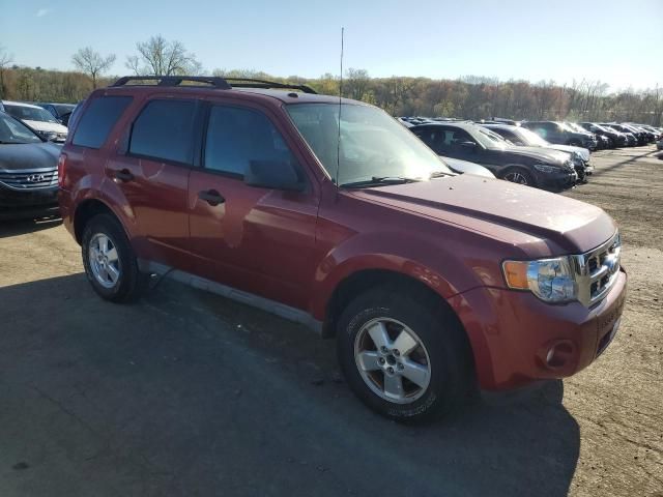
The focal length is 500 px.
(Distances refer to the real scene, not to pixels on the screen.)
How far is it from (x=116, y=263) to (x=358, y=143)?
2.50m

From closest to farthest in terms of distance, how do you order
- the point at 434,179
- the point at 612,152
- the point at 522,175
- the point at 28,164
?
the point at 434,179
the point at 28,164
the point at 522,175
the point at 612,152

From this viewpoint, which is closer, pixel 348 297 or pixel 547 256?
pixel 547 256

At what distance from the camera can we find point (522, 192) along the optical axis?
11.8 ft

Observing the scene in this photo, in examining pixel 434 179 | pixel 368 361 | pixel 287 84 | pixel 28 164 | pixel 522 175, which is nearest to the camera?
pixel 368 361

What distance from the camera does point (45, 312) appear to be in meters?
4.38

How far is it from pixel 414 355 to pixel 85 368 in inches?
89.3

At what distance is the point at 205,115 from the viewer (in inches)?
150

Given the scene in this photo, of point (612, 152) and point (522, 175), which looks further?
point (612, 152)

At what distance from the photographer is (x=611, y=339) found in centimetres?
295

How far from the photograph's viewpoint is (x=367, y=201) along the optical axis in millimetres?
3012

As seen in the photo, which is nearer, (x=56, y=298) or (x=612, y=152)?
(x=56, y=298)

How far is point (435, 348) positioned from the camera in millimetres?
2715

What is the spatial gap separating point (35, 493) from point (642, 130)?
51.9 m

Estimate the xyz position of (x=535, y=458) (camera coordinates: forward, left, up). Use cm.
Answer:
(273, -110, -114)

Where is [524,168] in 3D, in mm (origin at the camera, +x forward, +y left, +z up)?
(11266, -4328, 1799)

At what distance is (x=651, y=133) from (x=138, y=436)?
5389 cm

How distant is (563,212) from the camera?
3066 mm

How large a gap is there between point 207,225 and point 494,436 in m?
2.38

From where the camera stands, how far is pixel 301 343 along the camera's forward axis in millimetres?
3998

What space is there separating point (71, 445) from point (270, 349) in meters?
1.52

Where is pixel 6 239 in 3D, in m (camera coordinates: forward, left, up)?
(6.62, 4.28, 0.12)

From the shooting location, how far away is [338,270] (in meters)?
3.02
